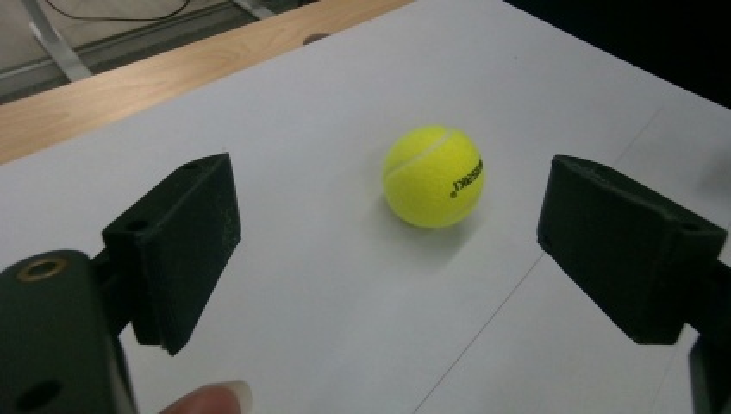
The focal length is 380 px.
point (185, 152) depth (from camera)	0.281 m
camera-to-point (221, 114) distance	0.311 m
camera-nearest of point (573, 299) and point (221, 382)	point (221, 382)
